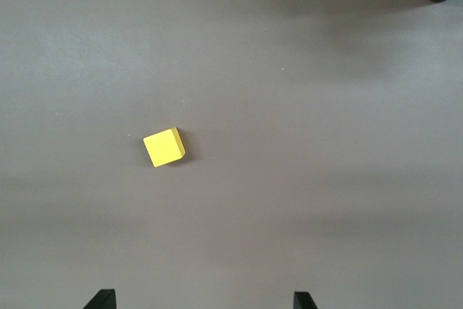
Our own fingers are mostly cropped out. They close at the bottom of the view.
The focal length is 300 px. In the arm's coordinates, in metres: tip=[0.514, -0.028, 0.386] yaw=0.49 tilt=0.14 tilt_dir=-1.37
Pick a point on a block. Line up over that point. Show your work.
Block: pixel (164, 145)
Where the gripper would land: (228, 167)
Offset right in the image ≈ -0.100 m
Offset up in the image ≈ 0.048 m
Image right, in the arm's axes = (cos(yaw), sin(yaw)) = (cos(0.49), sin(0.49)) = (0.882, 0.471)
Image up, in the arm's axes = (-sin(yaw), cos(yaw)) = (-0.471, 0.882)
Move = offset right × image right + offset up × image up = -0.100 × (0.882, 0.471) + 0.048 × (-0.471, 0.882) = (-0.111, -0.005) m
Goal = tip + move = (0.514, -0.028) + (-0.111, -0.005) = (0.403, -0.033) m
Distance to move = √((-0.111)² + (-0.005)²) = 0.111 m
Lined up before moving (within 0.02 m)? 0.111 ≥ 0.02, so no
